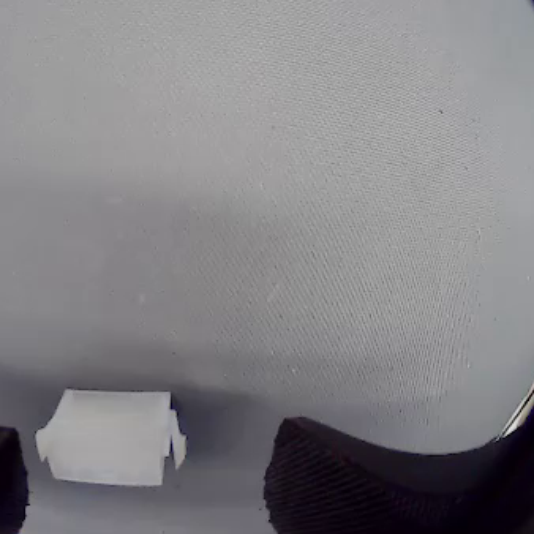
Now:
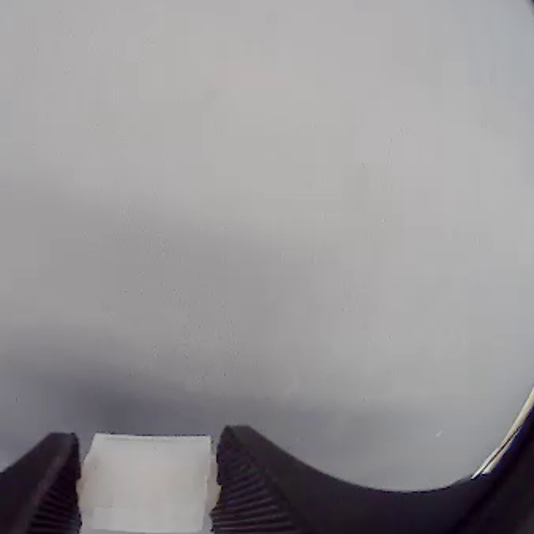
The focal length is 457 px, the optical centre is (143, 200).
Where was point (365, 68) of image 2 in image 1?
out of view
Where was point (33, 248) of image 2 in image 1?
out of view
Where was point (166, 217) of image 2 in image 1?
[96, 95]
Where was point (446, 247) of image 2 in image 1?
[433, 127]
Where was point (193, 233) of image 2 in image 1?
[127, 109]
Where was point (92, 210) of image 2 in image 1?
[19, 100]
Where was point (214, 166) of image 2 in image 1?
[143, 37]
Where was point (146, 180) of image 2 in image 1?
[72, 60]
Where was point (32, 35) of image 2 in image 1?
out of view
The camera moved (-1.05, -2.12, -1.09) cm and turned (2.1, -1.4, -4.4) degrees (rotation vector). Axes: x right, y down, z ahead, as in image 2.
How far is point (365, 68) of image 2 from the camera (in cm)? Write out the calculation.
Same point in image 1: out of view, so can't triangulate
Depth by eye ≈ 8.7 cm
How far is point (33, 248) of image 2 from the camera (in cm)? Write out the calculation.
Same point in image 1: out of view, so can't triangulate
Depth by eye ≈ 10.2 cm
